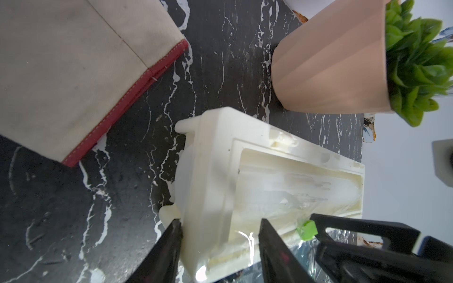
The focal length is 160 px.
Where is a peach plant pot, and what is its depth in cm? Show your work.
Pixel: (329, 76)
Edges: (272, 59), (385, 55)
Size in pixels = sqrt((385 - 272)**2 + (59 - 55)**2) = 113 px
Physical size ~ 11.9 cm
Distance from the camera = focal length * physical size / size in pixels = 160 * 11.9 / 113 = 16.8 cm
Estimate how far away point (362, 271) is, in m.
0.087
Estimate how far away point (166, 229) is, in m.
0.081
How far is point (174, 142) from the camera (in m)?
0.150
